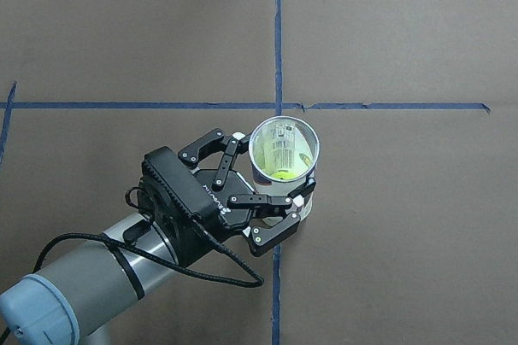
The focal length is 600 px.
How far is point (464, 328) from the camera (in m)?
0.788
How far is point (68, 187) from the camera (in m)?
0.853
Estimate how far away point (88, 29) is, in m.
0.940
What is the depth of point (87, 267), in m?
0.539
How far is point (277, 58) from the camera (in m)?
0.928
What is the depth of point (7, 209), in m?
0.832
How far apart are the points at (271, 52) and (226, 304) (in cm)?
39.2
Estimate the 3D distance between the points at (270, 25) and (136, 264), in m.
0.518
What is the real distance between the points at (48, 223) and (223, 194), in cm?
33.6
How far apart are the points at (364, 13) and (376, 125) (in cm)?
20.0
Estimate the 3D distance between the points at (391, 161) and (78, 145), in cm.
45.4
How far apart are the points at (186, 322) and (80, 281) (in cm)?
27.7
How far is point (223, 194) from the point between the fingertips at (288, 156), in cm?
9.4
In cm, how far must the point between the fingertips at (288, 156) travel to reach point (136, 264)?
21.4
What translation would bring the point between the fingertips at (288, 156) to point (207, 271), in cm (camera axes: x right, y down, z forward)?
-11.2, 15.2, 13.8
